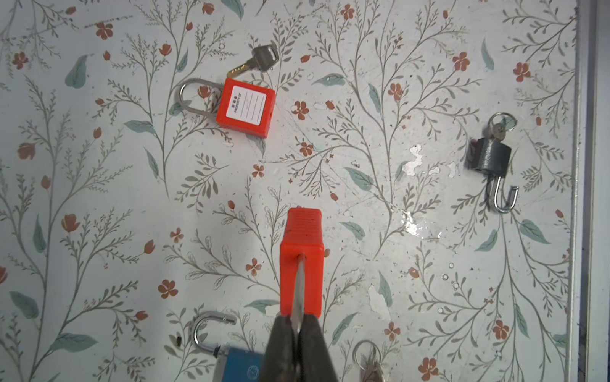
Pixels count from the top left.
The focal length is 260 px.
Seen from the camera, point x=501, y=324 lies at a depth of 26 cm.
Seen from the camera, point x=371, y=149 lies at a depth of 25 cm.
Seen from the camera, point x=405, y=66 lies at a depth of 26 cm.
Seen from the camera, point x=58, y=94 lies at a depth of 23 cm.
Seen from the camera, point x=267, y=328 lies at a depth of 24 cm.
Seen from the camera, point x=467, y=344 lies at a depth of 25 cm.
